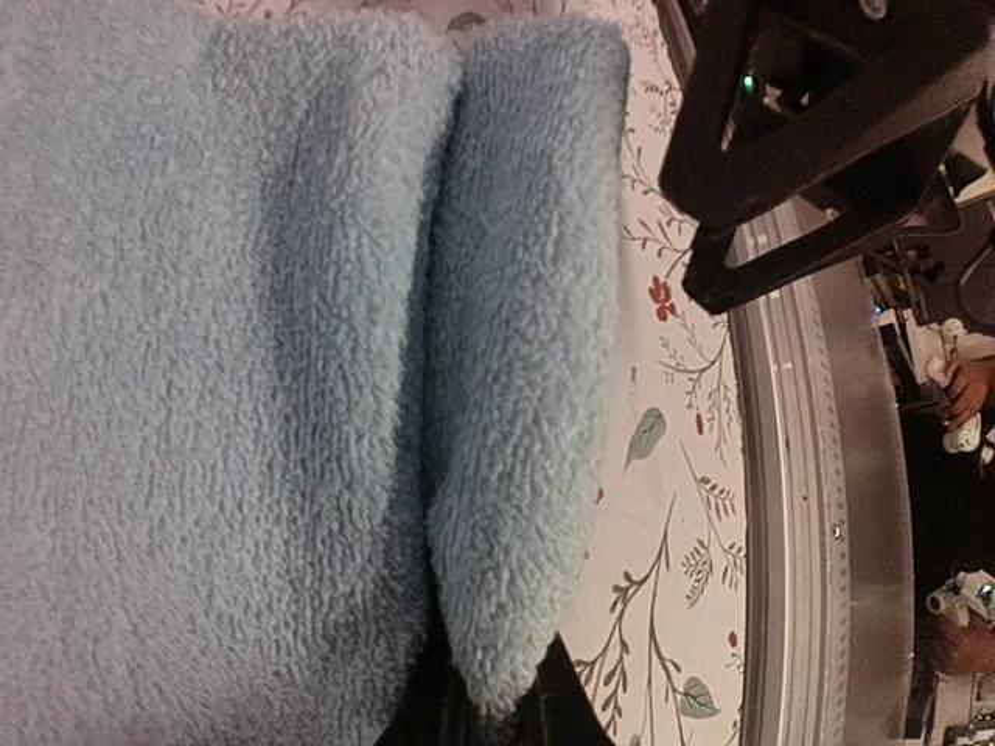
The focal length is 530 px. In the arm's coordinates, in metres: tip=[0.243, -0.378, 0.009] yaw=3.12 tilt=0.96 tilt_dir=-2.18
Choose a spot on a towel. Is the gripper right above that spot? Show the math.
Towel: pixel (523, 303)
Where the gripper would land: (472, 628)
Offset right in the picture ~ -0.015 m (as if seen from straight overhead; perspective puts the point's pixel right of the landing spot)
Offset up in the picture ~ 0.055 m
Picture right, in the arm's axes = (cos(yaw), sin(yaw)) = (cos(3.12), sin(3.12)) = (-1.000, 0.022)
Picture up, in the arm's axes = (-sin(yaw), cos(yaw)) = (-0.022, -1.000)
Move = offset right * picture right + offset up * picture up = -0.015 * (-1.000, 0.022) + 0.055 * (-0.022, -1.000) = (0.014, -0.055) m
Target = tip + move = (0.243, -0.378) + (0.014, -0.055) = (0.257, -0.433) m
Distance to move = sqrt(0.014**2 + (-0.055)**2) = 0.057 m
Lined up (within 0.02 m)? 0.057 >= 0.02, so no
